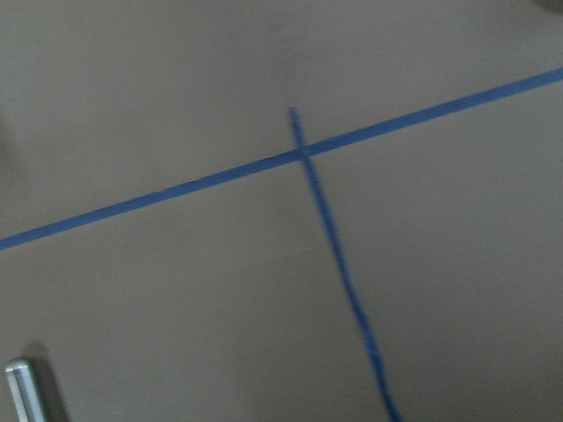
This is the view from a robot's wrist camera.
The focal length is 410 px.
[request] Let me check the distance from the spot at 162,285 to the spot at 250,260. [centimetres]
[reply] 8 centimetres
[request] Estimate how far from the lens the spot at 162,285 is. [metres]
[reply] 0.36 metres
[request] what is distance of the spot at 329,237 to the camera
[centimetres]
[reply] 35 centimetres
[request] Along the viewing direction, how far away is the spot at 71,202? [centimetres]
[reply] 36 centimetres
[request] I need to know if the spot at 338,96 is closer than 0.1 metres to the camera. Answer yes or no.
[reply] no
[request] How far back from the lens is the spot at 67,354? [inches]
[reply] 14 inches
